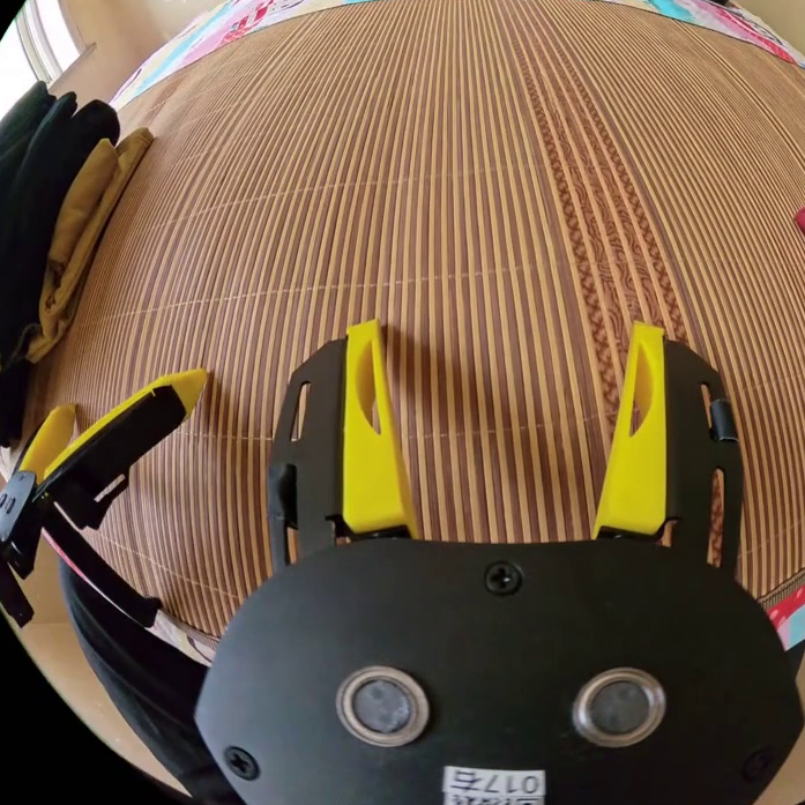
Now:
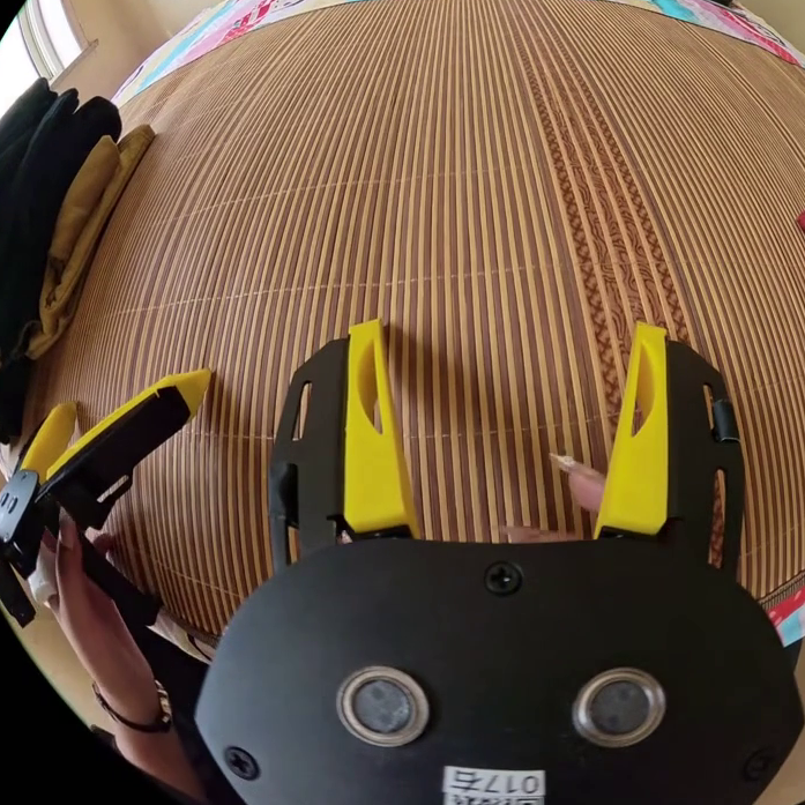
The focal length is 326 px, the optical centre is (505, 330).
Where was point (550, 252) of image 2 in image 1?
[547, 252]
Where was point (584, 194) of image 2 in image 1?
[581, 194]
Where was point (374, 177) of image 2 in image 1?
[372, 178]
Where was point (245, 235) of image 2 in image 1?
[243, 236]
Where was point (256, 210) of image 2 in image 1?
[254, 212]
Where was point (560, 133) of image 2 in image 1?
[557, 133]
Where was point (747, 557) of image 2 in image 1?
[747, 555]
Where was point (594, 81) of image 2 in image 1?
[590, 81]
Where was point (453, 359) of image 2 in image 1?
[451, 359]
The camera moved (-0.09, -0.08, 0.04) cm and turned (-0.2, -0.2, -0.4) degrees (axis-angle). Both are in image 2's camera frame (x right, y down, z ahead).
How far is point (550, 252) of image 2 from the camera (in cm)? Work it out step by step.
Same point in image 1: (547, 252)
Lens distortion: small
With the camera's turn undone = (547, 252) rotated by (0.2, 0.2, 0.4) degrees = (549, 251)
Parallax in x = 549 - 550 = -1 px, too small to triangulate
Estimated depth ~ 18.8 cm
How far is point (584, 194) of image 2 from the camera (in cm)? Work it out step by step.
Same point in image 1: (581, 194)
Lens distortion: too large to triangulate
Estimated depth ~ 20.6 cm
